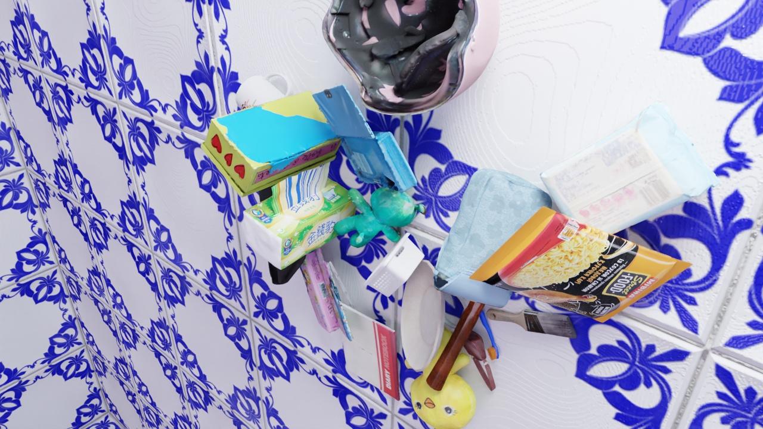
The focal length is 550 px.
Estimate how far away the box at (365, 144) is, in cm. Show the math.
Endpoints: (341, 85), (400, 191)
Actual size ≈ 18.8 cm
Size in pixels = √((400 − 341)² + (191 − 85)²) = 121 px
Distance = focal length × actual size / size in pixels = 550 × 18.8 / 121 = 85.5 cm
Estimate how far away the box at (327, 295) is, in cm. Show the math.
Endpoints: (317, 249), (349, 340)
Actual size ≈ 20.1 cm
Size in pixels = √((349 − 317)² + (340 − 249)²) = 96 px
Distance = focal length × actual size / size in pixels = 550 × 20.1 / 96 = 115.2 cm
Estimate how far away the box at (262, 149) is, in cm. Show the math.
Endpoints: (212, 161), (324, 114)
Actual size ≈ 20.8 cm
Size in pixels = √((324 − 212)² + (161 − 114)²) = 121 px
Distance = focal length × actual size / size in pixels = 550 × 20.8 / 121 = 94.5 cm
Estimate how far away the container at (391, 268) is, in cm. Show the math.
Endpoints: (412, 235), (367, 286)
Actual size ≈ 11.9 cm
Size in pixels = √((412 − 367)² + (286 − 235)²) = 68 px
Distance = focal length × actual size / size in pixels = 550 × 11.9 / 68 = 96.2 cm
